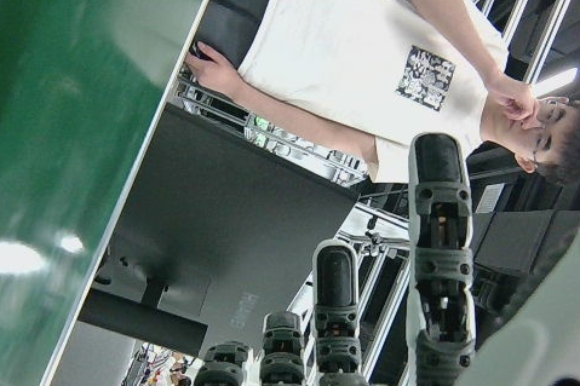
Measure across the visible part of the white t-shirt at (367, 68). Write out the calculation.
Real span ≈ 30.1 cm
Opposite edges: (329, 117), (413, 10)
Span in the image = √((413 - 329)² + (117 - 10)²) = 136 px
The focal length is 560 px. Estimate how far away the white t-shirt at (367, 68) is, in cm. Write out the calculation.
Distance from the camera = focal length × real span / span in the image = 560 × 30.1 / 136 = 123.9 cm
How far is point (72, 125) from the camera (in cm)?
15.4
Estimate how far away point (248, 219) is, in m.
0.523
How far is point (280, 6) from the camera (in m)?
1.214
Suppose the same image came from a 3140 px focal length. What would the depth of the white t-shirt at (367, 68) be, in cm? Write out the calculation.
Distance from the camera = focal length × real span / span in the image = 3140 × 30.1 / 136 = 695.0 cm
